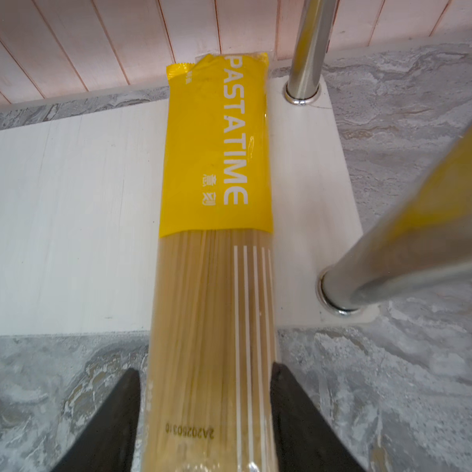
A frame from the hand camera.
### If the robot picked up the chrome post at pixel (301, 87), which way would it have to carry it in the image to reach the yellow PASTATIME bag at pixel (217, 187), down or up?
Down.

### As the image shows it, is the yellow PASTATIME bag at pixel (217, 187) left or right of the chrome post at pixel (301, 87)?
Left.

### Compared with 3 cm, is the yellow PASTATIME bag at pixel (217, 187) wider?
Yes.

